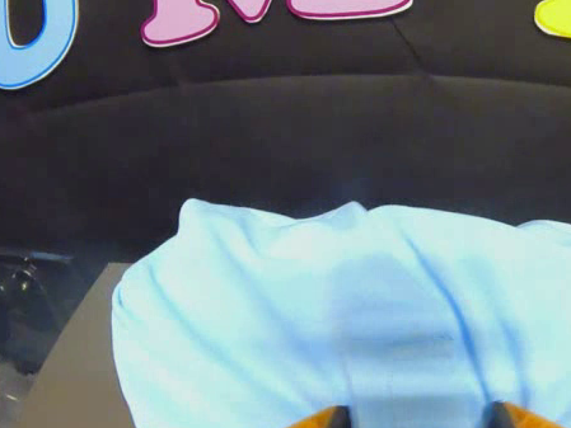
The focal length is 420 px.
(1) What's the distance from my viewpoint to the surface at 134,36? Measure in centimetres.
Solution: 51.3 cm or so.
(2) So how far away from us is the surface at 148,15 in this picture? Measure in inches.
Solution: It's roughly 19.3 in from the lens.
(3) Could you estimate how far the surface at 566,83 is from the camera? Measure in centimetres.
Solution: 40.6 cm from the camera.
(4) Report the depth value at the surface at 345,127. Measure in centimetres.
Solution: Close to 53.0 cm.
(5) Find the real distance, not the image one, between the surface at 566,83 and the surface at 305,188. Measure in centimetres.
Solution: About 39.2 cm apart.
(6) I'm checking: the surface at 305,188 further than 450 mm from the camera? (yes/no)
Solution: Yes.
